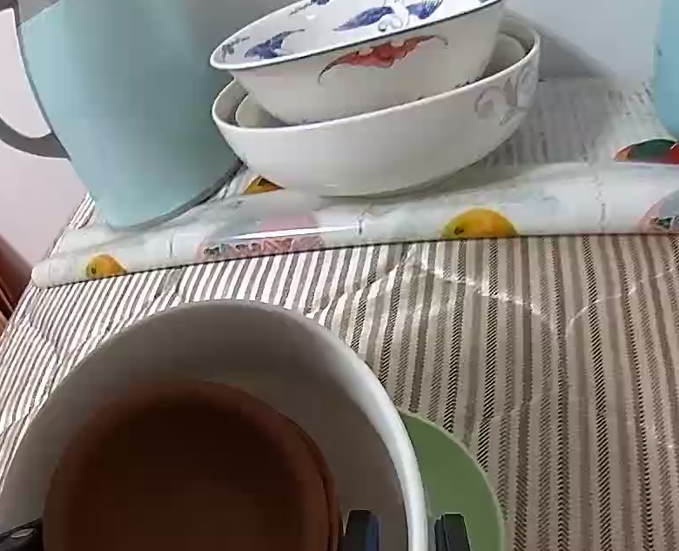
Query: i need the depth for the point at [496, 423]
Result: Roughly 0.20 m.
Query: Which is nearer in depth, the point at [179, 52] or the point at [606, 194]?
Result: The point at [606, 194] is in front.
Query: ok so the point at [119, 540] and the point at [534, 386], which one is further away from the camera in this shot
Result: The point at [534, 386], by depth.
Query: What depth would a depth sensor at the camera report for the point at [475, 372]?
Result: The camera is 0.22 m from the point at [475, 372].
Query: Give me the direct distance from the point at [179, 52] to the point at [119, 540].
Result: Around 0.32 m.
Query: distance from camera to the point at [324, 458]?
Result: Roughly 0.12 m.
